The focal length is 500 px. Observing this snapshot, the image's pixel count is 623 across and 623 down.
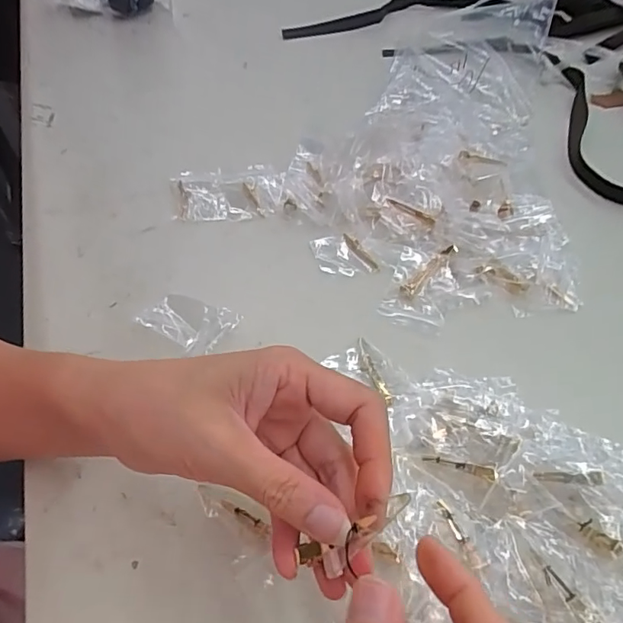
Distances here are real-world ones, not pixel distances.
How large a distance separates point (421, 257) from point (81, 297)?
0.869 ft

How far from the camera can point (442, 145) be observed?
0.453 meters

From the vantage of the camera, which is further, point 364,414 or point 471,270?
point 471,270

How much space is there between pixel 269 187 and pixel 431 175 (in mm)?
142

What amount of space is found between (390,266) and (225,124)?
0.318 m

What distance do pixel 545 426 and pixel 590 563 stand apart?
8.2 cm

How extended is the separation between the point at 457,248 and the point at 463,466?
0.180 m

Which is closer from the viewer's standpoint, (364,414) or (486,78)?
(364,414)

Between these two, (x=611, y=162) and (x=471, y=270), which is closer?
(x=471, y=270)

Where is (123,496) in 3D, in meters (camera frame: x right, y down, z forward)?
(-0.110, 0.109, 0.285)

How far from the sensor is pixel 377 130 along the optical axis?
1.600 feet

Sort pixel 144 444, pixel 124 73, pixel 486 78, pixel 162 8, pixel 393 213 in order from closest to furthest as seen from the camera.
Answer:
1. pixel 144 444
2. pixel 393 213
3. pixel 486 78
4. pixel 124 73
5. pixel 162 8

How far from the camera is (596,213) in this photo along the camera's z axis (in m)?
0.440

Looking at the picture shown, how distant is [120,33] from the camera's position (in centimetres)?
73.1

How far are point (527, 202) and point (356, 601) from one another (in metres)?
0.353

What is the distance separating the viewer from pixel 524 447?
10.93 inches

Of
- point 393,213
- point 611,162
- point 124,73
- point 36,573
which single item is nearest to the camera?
point 36,573

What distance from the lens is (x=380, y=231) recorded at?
41.7 cm

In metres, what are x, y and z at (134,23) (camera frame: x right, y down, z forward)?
(-0.245, -0.393, 0.740)

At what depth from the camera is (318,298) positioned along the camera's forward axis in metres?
0.399

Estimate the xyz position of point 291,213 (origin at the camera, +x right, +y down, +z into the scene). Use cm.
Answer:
(-1.7, -8.2, 44.4)

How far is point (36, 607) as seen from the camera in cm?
24.6

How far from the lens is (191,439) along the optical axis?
19.0 centimetres
